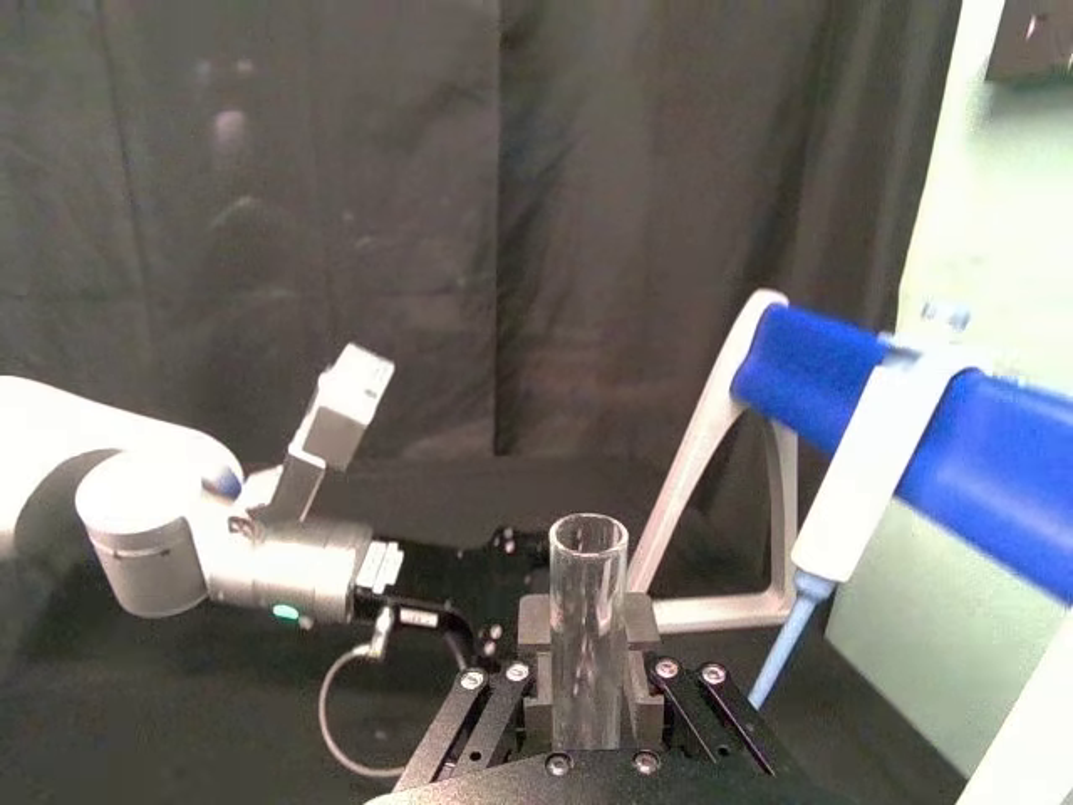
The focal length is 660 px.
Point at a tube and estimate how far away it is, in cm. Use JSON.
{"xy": [587, 540], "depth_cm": 14.4}
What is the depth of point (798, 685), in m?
0.493
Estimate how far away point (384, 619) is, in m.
0.358
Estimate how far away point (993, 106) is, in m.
0.700
